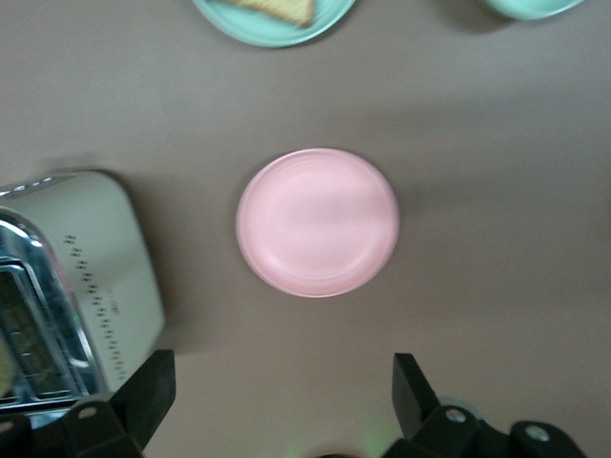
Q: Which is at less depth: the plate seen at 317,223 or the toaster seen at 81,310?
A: the toaster
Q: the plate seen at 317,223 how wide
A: 20.7cm
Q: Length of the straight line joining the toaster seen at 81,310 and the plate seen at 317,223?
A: 27.9cm
